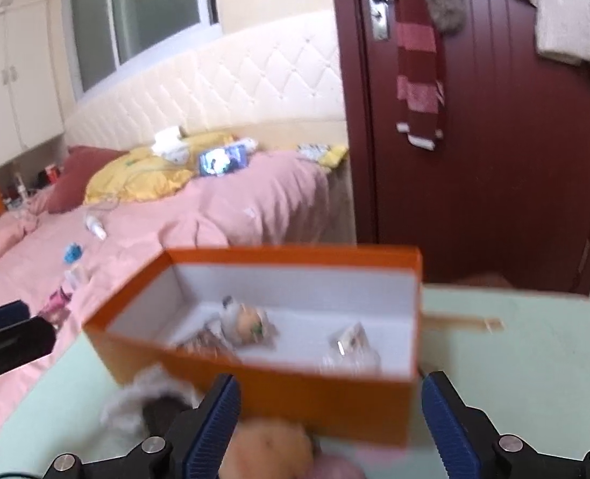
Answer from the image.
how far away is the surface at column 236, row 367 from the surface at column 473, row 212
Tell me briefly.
Around 87.0 cm.
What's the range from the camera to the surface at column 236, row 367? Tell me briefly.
16.0 cm or so.
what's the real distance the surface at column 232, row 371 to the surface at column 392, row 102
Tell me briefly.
83.9 cm or so.
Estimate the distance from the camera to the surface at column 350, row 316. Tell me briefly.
The surface at column 350, row 316 sits about 27.8 cm away.
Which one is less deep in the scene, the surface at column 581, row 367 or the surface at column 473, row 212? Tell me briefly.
The surface at column 581, row 367 is in front.
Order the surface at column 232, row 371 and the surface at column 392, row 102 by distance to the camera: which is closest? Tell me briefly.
The surface at column 232, row 371 is the nearer one.
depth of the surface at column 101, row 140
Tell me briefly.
Approximately 151.3 cm.
